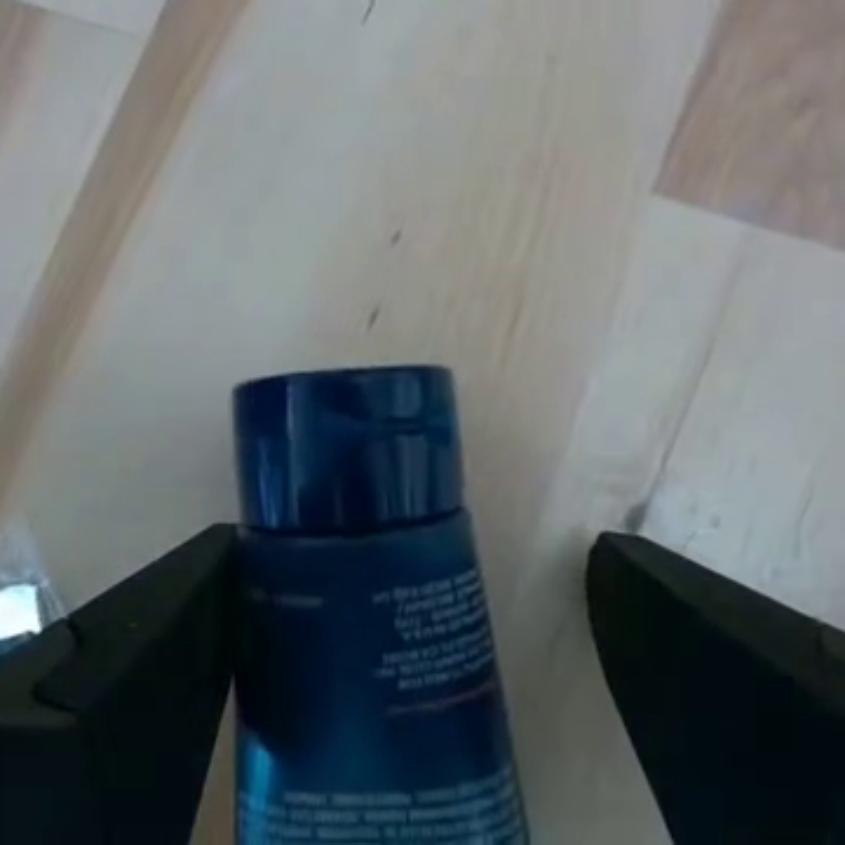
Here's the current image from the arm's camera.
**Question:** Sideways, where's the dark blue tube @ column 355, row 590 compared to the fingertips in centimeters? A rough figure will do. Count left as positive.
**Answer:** 1

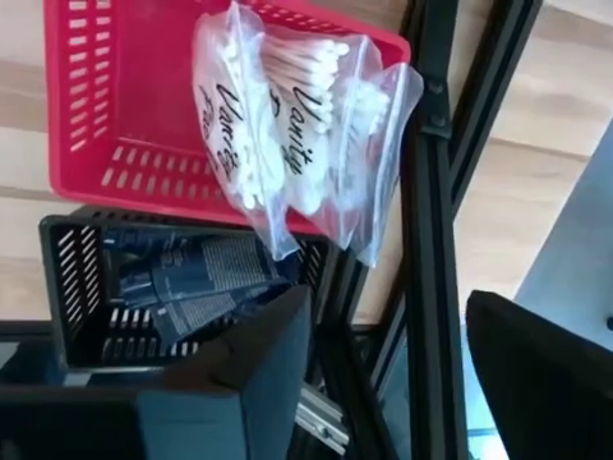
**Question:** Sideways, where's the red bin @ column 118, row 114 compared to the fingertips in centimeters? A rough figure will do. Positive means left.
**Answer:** 14

